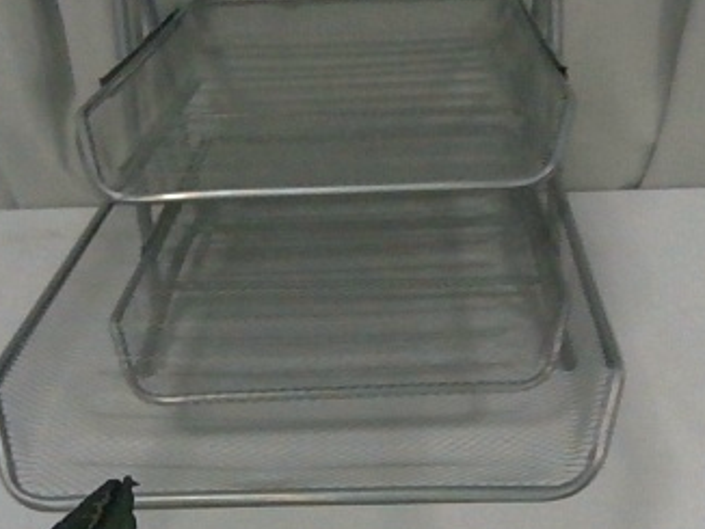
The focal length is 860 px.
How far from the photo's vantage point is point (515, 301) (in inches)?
23.06

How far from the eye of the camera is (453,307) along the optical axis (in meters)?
0.603

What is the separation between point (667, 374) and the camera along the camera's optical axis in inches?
21.07

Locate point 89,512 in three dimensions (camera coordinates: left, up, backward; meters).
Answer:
(0.027, -0.026, -0.089)

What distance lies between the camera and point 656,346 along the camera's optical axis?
1.843ft

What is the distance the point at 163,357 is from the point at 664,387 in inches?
12.67

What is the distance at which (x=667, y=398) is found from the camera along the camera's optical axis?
1.684 feet

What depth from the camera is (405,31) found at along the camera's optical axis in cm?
68.4

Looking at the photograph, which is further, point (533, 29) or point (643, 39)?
point (643, 39)

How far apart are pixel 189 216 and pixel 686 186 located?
44.1 centimetres

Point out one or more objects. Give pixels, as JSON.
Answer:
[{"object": "silver wire-mesh three-tier rack", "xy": [340, 195]}]

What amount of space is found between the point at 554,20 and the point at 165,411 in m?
0.393

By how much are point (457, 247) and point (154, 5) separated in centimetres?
29.7

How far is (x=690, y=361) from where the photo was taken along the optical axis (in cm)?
54.6

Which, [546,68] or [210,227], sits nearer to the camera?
[546,68]

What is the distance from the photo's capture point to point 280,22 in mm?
676

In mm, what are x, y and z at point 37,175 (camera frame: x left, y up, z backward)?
(261, 73, -727)
